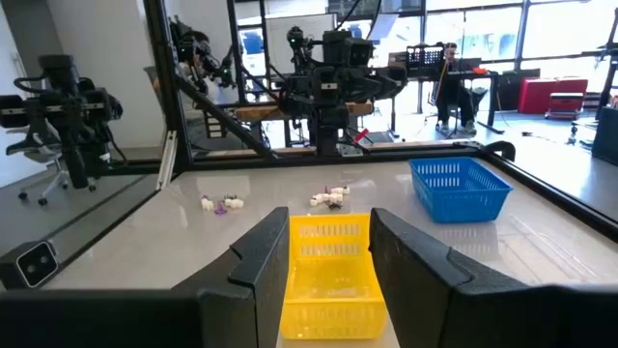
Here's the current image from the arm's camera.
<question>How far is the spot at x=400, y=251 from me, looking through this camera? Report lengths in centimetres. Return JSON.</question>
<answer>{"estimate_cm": 8.2}</answer>
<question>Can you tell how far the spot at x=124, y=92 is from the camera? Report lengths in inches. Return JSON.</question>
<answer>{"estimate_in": 124.6}</answer>
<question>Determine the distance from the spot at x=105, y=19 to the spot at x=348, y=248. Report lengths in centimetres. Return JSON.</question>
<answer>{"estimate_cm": 360.5}</answer>
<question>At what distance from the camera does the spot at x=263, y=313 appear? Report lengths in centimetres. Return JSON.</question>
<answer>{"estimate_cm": 6.4}</answer>
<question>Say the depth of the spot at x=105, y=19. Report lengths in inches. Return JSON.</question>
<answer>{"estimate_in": 117.0}</answer>
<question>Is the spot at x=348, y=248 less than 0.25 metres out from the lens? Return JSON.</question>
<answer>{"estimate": false}</answer>
